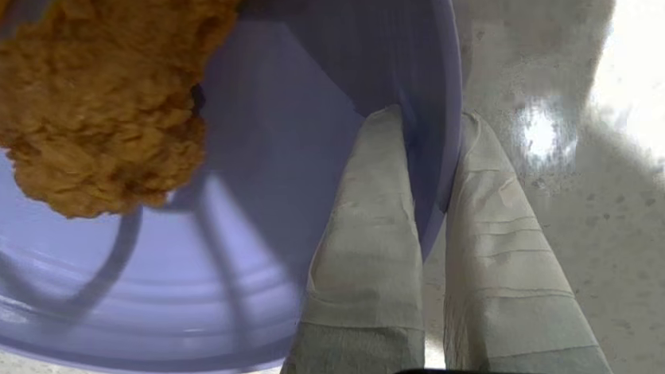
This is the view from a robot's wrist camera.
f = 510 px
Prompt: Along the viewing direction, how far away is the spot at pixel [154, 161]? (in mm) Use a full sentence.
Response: Seen from the camera, the spot at pixel [154, 161] lies at a depth of 130 mm.

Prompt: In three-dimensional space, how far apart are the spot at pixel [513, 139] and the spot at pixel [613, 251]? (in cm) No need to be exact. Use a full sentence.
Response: The distance separating the spot at pixel [513, 139] and the spot at pixel [613, 251] is roughly 5 cm.

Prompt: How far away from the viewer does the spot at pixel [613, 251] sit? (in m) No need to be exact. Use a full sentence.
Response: From where the picture was taken, the spot at pixel [613, 251] is about 0.15 m away.

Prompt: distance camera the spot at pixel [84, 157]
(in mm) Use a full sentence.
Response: Seen from the camera, the spot at pixel [84, 157] lies at a depth of 124 mm.

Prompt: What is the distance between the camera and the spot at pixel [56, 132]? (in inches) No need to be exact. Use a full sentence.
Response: In camera coordinates, the spot at pixel [56, 132] has a depth of 5 in.

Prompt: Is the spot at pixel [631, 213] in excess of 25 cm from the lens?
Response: nope

